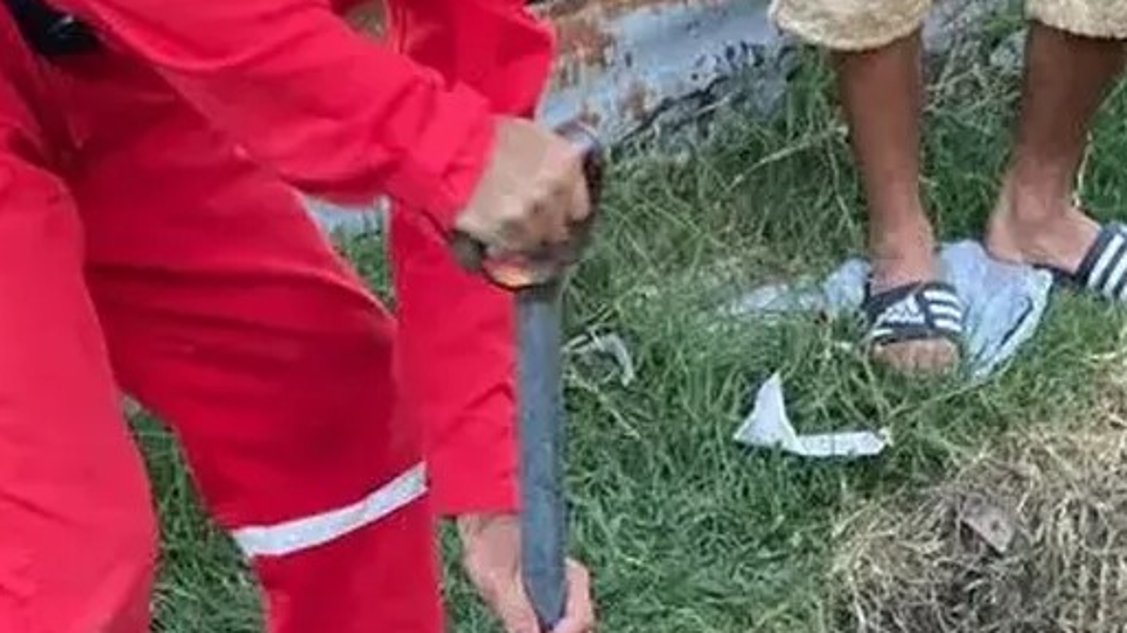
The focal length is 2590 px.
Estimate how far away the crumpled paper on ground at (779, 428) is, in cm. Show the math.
Edges: (757, 389), (882, 454)
Physical size ≈ 19.8 cm
Apparent size = √((882 − 757)² + (454 − 389)²) = 141 px
Distance = focal length × physical size ÷ apparent size = 2590 × 19.8 ÷ 141 = 363.7 cm
